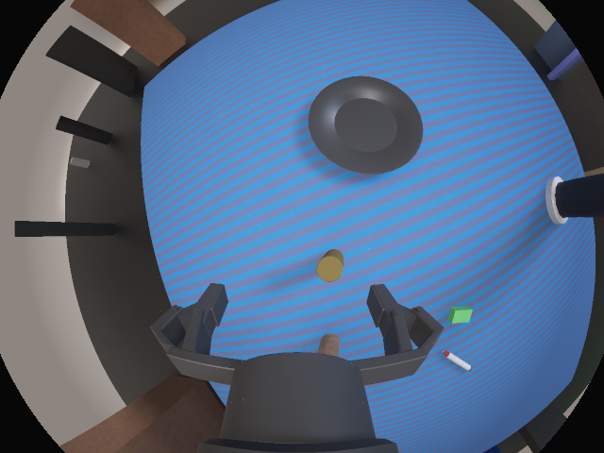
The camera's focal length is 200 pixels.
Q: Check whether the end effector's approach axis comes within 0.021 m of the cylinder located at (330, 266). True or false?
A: False.
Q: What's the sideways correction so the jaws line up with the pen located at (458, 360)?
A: Right 0.251 m.
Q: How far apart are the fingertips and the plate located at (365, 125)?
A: 0.241 m.
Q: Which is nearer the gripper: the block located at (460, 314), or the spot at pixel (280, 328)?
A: The spot at pixel (280, 328).
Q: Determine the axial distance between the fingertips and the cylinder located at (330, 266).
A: 0.061 m.
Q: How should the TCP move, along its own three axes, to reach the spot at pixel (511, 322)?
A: Right 0.367 m, down 0.134 m, forward 0.006 m.
